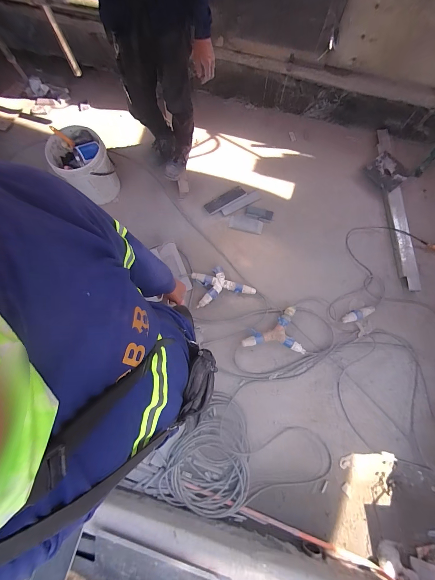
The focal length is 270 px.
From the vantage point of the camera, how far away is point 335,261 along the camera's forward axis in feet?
5.321

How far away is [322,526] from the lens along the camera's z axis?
1252 mm

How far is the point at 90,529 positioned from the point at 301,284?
150.9 centimetres

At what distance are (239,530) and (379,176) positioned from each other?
6.820 ft

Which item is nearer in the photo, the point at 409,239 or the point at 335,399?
the point at 335,399

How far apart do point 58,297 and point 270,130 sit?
2.011 metres

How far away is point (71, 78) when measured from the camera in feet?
6.806

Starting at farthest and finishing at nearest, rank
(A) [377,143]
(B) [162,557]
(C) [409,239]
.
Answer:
(A) [377,143] → (C) [409,239] → (B) [162,557]

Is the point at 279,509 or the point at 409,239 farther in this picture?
the point at 409,239

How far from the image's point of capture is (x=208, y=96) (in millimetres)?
1895

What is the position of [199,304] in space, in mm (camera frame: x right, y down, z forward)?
(-105, 84, 1514)

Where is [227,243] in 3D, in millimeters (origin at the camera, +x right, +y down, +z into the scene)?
(60, -286, 1632)

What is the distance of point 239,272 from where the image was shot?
1.594m

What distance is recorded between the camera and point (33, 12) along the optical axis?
5.560 ft

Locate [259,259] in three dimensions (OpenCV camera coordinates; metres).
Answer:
(0.256, -0.188, 1.611)

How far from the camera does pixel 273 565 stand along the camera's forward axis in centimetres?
106.4

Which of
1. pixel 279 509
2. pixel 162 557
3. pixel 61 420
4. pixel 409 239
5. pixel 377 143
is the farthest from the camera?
pixel 377 143

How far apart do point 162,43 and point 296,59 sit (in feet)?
3.605

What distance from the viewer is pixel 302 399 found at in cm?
140.9

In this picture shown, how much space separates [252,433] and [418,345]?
1026mm

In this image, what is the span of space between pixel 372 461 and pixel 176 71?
6.510ft

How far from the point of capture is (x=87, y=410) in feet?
0.786
